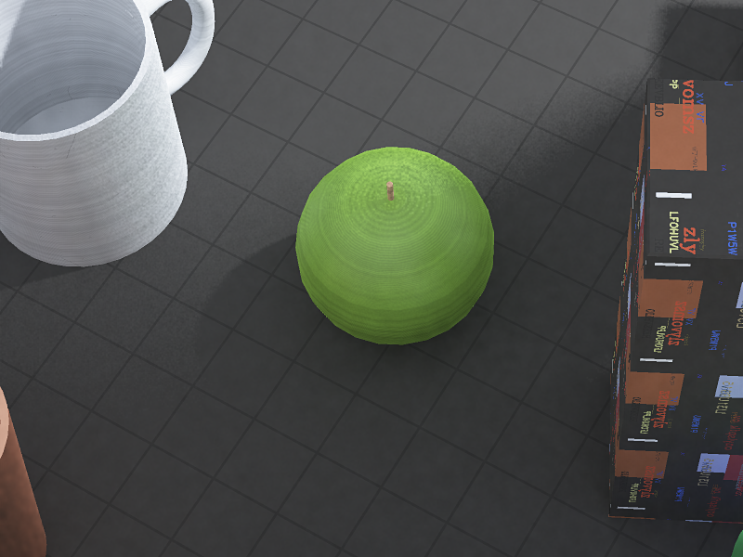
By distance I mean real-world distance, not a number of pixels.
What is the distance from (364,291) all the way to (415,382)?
6.2 cm

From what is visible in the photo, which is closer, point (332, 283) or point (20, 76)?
point (332, 283)

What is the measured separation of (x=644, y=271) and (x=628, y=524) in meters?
0.197

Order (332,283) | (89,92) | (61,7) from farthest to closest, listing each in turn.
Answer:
(89,92), (61,7), (332,283)

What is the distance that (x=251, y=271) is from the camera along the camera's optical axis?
0.817 metres

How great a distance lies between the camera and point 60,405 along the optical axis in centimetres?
79.1

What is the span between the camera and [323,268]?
74.9cm

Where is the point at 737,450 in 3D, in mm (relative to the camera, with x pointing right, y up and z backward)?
(133, -63, -688)

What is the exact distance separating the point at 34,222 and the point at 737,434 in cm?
30.7

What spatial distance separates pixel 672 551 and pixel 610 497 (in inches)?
1.29

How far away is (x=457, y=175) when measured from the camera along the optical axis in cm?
76.1

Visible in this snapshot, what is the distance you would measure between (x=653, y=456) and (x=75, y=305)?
0.264m

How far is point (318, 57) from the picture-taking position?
2.858 feet

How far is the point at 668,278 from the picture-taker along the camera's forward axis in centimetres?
58.2

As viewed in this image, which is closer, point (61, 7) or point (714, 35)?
point (61, 7)

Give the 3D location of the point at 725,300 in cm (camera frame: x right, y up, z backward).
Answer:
(11.1, -0.7, -59.1)

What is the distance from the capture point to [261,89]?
864 mm

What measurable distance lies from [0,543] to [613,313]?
272mm

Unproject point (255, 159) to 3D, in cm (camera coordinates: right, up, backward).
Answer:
(-5.2, 5.3, -84.5)

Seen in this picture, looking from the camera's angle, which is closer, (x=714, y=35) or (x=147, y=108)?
(x=147, y=108)

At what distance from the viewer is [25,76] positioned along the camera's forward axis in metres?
0.834

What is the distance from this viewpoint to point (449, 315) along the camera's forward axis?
2.480 feet

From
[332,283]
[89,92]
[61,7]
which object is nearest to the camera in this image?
[332,283]
